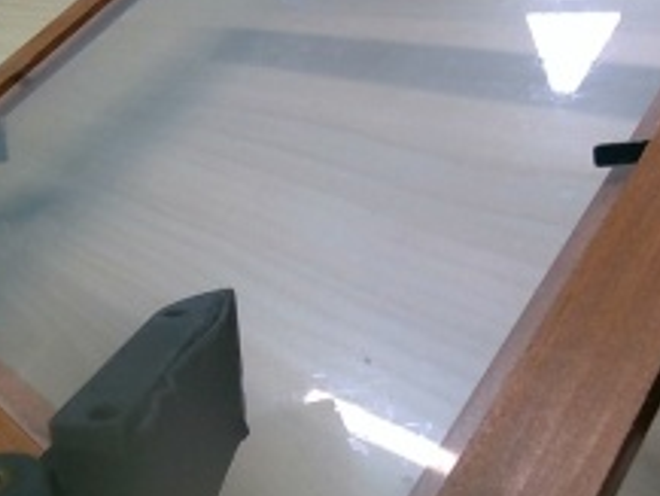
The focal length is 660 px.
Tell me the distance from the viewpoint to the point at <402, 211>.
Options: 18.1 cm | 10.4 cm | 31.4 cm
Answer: 18.1 cm
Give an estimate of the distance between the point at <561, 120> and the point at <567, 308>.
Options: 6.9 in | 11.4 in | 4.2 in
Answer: 4.2 in
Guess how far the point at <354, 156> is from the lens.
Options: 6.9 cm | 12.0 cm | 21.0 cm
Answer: 21.0 cm
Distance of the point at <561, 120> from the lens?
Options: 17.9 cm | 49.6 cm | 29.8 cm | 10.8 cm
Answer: 17.9 cm
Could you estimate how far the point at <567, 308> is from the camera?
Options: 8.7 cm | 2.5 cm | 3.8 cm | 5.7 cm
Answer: 8.7 cm
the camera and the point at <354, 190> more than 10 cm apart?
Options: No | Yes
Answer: Yes
